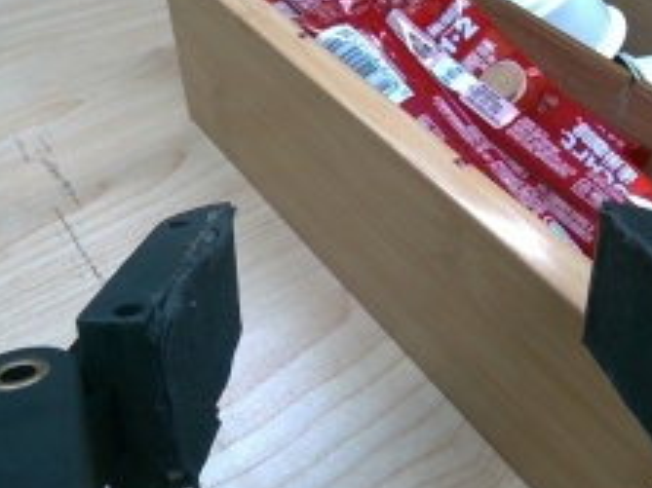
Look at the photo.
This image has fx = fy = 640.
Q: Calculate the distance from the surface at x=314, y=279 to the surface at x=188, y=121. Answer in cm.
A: 10.5 centimetres
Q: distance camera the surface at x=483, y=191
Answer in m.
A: 0.147 metres
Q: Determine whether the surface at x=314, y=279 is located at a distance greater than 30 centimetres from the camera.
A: no
